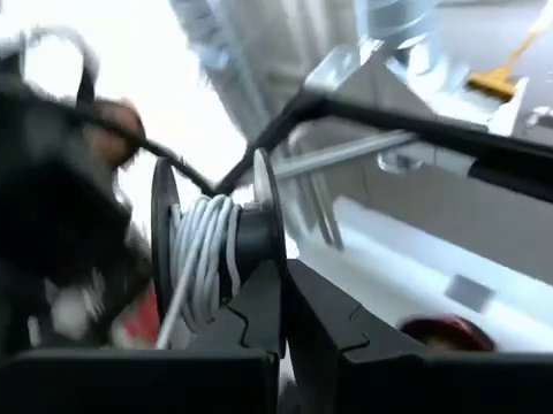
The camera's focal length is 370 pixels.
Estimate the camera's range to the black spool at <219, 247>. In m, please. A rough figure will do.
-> 0.1 m
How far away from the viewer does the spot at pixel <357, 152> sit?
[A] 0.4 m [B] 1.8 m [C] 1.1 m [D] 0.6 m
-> [D] 0.6 m
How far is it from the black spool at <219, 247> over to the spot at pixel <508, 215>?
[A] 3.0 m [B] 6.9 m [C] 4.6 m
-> [A] 3.0 m
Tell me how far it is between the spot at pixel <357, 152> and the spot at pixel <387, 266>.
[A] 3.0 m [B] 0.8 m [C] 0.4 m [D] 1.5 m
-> [A] 3.0 m
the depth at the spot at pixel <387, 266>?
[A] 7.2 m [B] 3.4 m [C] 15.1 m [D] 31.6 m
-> [B] 3.4 m
